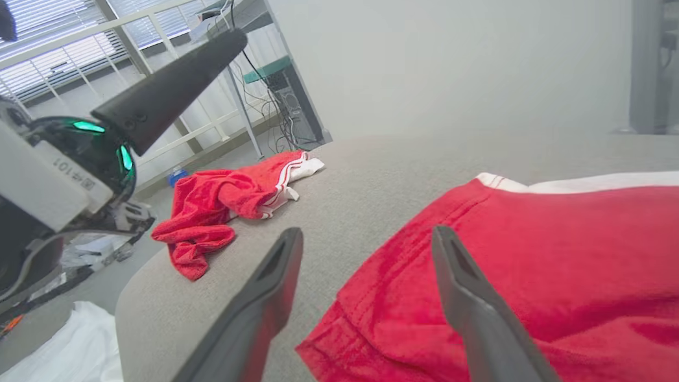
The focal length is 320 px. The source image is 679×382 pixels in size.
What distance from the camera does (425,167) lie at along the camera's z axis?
0.376 metres

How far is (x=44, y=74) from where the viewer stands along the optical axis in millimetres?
2253

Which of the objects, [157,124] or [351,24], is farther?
[351,24]

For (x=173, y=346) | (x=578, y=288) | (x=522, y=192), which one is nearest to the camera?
(x=578, y=288)

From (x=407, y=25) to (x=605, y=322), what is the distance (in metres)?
0.758

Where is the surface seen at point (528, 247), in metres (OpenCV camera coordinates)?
(0.092, 0.028, 0.150)

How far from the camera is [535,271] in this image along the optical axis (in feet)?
0.454

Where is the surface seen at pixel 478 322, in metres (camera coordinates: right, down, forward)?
(0.031, 0.030, 0.069)

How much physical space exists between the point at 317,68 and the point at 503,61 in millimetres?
635

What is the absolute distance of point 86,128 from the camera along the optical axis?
0.472 feet

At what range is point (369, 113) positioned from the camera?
3.347 ft

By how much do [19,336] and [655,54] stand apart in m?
2.352

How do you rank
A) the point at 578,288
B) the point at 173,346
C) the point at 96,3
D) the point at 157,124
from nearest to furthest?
1. the point at 578,288
2. the point at 157,124
3. the point at 173,346
4. the point at 96,3

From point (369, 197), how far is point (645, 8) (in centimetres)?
48.4

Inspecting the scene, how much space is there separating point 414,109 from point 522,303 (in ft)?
2.588

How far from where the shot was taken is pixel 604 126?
53.8 cm

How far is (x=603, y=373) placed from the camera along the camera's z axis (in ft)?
0.333

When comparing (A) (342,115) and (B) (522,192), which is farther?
(A) (342,115)

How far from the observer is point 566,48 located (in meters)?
0.521

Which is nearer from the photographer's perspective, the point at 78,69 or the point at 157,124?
the point at 157,124

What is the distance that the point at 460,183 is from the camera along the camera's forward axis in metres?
0.311

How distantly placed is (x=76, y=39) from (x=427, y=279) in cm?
304.3

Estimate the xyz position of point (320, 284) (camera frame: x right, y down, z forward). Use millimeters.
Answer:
(-17, 78, 266)
